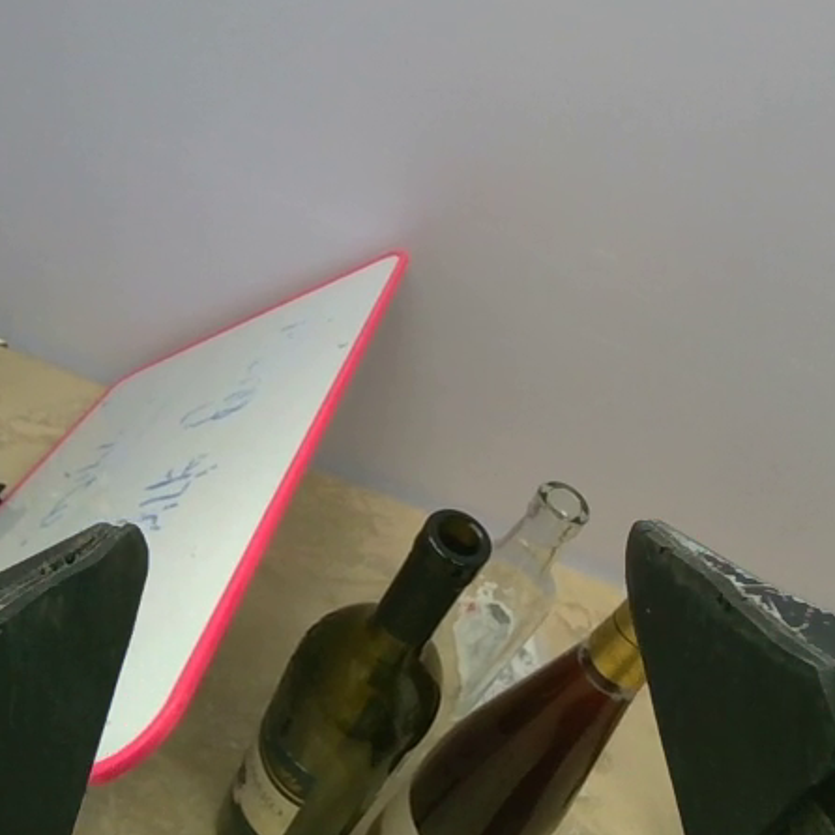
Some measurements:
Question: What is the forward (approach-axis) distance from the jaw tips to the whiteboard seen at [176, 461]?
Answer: 19.6 cm.

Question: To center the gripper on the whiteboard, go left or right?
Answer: Left.

